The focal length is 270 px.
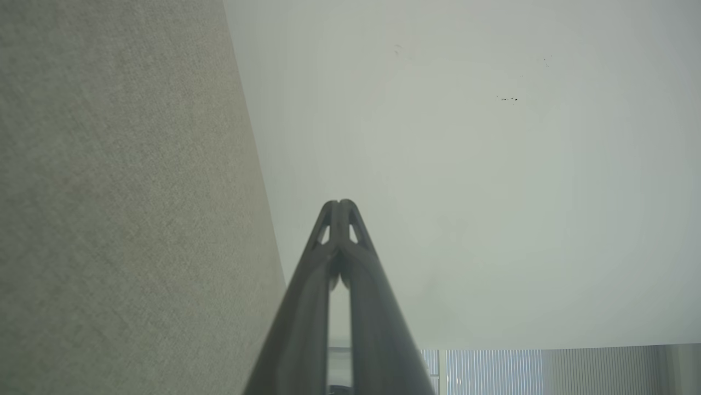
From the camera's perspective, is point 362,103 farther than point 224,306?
Yes

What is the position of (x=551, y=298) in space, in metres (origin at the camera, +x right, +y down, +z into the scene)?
(0.684, 0.371, 0.871)

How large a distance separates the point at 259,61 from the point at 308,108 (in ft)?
0.440

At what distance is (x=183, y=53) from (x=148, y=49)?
0.040 metres

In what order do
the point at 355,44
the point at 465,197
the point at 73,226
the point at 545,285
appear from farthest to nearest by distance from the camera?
the point at 545,285 → the point at 465,197 → the point at 355,44 → the point at 73,226

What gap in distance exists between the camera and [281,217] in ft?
2.531

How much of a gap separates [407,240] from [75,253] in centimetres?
77.0

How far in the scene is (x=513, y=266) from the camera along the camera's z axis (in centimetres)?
82.6

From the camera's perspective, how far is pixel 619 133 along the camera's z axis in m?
0.606

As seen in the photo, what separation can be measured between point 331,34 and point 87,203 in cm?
49.2

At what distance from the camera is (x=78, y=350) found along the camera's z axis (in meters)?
0.128

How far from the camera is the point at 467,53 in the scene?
52.2cm

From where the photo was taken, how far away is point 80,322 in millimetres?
129

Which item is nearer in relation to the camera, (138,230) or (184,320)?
(138,230)

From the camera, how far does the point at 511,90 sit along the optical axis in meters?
0.561

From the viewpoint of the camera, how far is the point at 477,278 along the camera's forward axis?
88.8 centimetres

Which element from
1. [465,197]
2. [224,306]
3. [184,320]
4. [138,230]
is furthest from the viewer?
[465,197]

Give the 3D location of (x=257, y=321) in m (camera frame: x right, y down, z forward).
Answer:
(-0.127, 0.183, 0.363)

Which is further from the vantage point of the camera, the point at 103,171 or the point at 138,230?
the point at 138,230

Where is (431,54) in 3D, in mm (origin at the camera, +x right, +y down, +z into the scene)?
(163, -267, 523)

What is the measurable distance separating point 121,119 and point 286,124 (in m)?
0.471

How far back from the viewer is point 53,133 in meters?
0.115

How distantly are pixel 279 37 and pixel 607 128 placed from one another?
76.7cm
